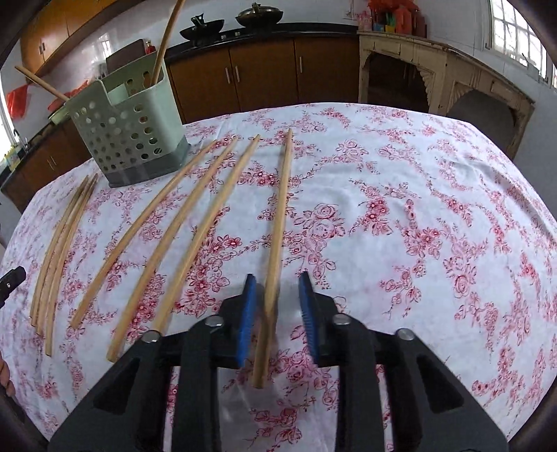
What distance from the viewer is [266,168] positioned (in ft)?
0.68

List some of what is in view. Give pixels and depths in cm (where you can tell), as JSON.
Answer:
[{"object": "worn cream side table", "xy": [446, 73]}, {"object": "single chopstick", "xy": [279, 236], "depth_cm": 15.2}]

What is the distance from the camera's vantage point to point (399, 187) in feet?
0.58

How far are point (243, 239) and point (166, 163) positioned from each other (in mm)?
146

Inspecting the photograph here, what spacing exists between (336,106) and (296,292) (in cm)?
30.9

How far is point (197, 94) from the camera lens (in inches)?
42.78

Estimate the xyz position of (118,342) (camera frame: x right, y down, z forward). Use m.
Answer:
(-0.114, 0.084, 0.104)

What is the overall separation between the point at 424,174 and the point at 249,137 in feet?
0.70

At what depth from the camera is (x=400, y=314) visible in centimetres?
10.8

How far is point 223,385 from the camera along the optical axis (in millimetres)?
92

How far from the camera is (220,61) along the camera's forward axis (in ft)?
3.09

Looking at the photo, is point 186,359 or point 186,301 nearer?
point 186,359

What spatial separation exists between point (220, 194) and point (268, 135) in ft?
0.38

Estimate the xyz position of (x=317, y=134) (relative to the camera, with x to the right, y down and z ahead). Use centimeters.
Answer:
(4.9, -11.5, 24.8)

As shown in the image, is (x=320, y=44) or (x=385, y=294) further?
(x=320, y=44)

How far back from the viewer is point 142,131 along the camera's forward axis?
17.7cm

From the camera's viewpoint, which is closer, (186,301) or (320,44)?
(186,301)

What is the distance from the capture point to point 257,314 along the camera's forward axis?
0.12 meters
